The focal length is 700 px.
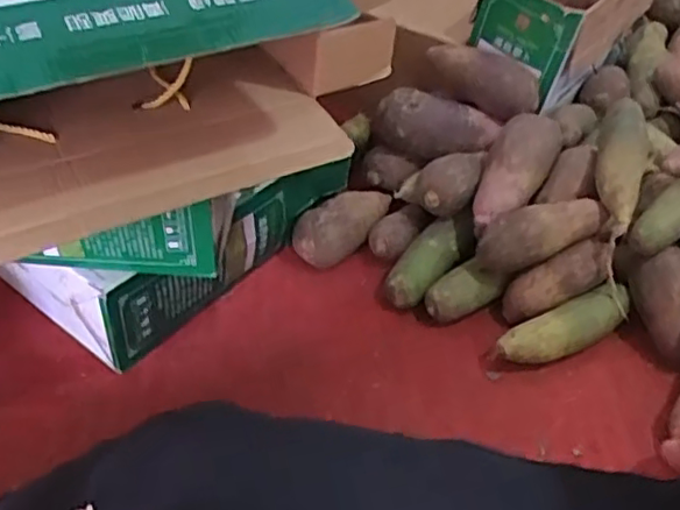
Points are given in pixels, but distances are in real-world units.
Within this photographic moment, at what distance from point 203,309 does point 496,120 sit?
469 mm

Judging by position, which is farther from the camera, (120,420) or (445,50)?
(445,50)

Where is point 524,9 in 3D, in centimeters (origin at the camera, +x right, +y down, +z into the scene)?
(23.3, -31.0, 88.0)

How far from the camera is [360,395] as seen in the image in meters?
0.772

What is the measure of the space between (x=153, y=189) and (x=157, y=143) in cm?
5.4

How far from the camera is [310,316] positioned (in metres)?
0.839

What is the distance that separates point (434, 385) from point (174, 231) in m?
0.333

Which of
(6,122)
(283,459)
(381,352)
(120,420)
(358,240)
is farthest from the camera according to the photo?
(358,240)

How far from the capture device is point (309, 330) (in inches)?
32.34

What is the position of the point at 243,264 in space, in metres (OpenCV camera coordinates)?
(-0.118, 0.012, 0.853)

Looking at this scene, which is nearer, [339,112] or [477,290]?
[477,290]

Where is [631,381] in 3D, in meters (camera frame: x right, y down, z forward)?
(0.337, 0.146, 0.804)

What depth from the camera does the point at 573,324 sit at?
2.565 feet

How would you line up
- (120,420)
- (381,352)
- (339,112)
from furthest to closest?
(339,112) > (381,352) > (120,420)

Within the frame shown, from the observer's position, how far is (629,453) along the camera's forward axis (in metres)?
0.742

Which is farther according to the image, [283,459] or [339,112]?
[339,112]

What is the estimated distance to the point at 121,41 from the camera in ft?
1.578

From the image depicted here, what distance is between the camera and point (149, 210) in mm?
551

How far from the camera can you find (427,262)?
0.837 meters

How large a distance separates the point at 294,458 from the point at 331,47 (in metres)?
0.445

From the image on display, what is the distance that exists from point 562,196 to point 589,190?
0.032 meters

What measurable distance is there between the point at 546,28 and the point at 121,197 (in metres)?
0.615

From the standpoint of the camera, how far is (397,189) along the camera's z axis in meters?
0.961
